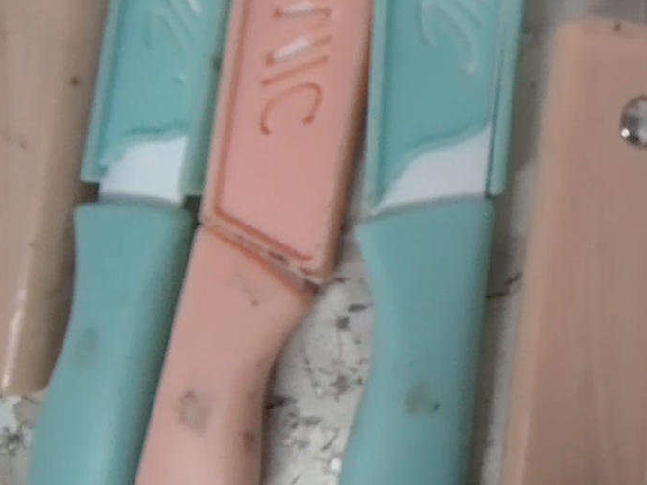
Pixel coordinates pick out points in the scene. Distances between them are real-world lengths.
* **range the point at 54,282 to the point at 393,102:** 63 mm
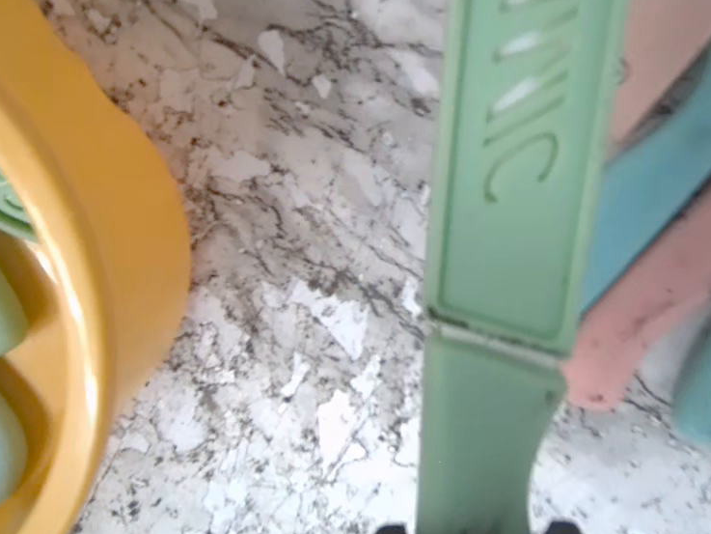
* **range the point at 228,351 to the point at 652,123:** 115 mm
